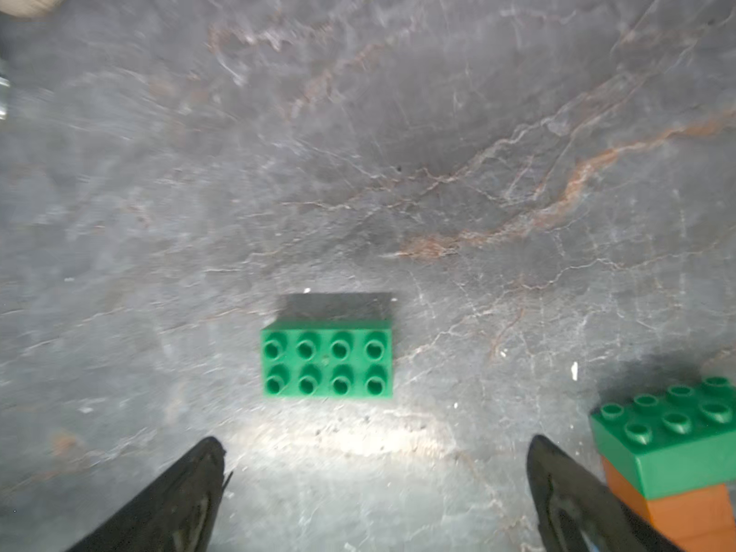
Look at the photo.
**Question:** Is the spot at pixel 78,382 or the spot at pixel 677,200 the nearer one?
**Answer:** the spot at pixel 677,200

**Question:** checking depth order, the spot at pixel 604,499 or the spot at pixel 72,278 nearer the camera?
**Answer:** the spot at pixel 604,499

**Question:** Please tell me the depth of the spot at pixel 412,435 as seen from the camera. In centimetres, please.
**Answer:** 16.9 cm

